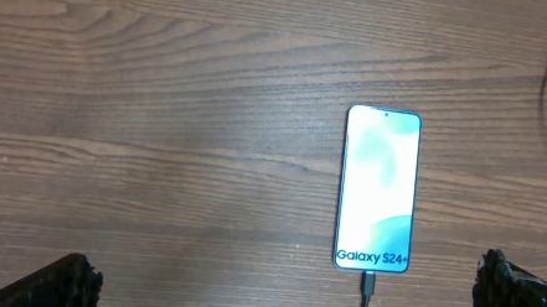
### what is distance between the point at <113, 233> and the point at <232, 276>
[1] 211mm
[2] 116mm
[2] 116mm

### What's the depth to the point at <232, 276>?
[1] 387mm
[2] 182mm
[1] 387mm

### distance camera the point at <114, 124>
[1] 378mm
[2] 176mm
[1] 378mm

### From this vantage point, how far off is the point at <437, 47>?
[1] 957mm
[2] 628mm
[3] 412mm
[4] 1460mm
[3] 412mm

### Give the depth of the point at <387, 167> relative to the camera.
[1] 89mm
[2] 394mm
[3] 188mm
[2] 394mm

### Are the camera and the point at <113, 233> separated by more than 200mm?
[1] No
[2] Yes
[2] Yes

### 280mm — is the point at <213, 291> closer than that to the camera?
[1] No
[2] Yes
[1] No

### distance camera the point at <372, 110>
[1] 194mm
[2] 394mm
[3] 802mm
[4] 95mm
[2] 394mm

